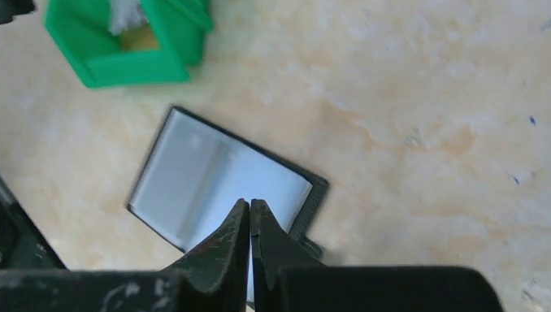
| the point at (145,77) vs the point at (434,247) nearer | point at (434,247) |
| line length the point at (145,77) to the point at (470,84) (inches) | 9.3 |
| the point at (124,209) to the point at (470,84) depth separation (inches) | 4.0 |
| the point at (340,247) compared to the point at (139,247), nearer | point at (340,247) |
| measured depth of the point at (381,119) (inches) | 9.2 |
